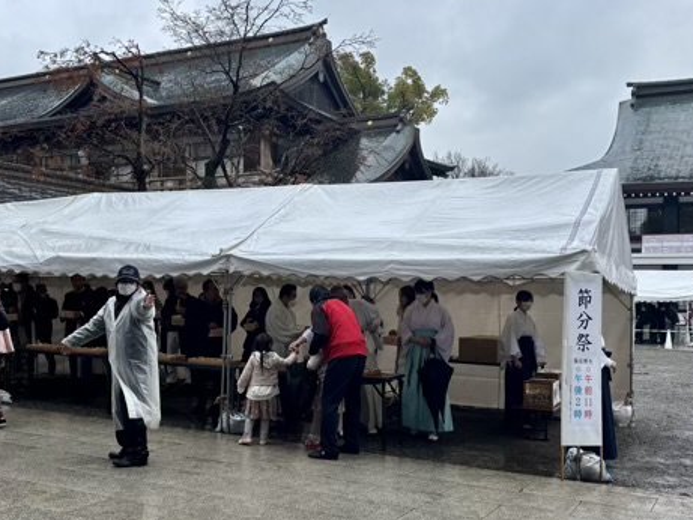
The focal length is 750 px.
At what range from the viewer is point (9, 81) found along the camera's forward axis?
100 ft

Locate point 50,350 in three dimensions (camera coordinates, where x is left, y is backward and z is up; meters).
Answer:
(4.01, -9.85, -1.23)

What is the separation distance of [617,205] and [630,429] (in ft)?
10.1

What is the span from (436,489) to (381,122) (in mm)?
22268

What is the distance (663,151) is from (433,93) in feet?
34.3

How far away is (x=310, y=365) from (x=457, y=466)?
164 cm

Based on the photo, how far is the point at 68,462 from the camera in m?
6.36

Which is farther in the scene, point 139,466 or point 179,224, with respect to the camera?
point 179,224

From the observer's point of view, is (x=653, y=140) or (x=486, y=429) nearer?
(x=486, y=429)

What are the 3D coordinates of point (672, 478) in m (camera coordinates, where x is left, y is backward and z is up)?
(-2.90, -6.75, -1.95)

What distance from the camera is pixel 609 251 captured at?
290 inches

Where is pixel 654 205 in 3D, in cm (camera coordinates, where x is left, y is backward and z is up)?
(-1299, -3244, 230)

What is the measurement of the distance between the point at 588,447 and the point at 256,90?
1473 cm

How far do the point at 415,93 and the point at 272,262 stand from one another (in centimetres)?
2737

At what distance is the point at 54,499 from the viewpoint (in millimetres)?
5136

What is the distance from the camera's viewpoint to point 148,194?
10.6 meters

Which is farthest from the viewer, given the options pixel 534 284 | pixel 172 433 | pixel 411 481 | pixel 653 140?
pixel 653 140

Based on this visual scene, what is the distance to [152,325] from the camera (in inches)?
248

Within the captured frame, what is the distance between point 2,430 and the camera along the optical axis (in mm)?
7746

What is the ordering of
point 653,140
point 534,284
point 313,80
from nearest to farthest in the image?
point 534,284 < point 313,80 < point 653,140

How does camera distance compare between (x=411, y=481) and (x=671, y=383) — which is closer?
(x=411, y=481)

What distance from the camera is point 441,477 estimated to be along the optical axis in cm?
637

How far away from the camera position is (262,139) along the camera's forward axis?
22501 mm
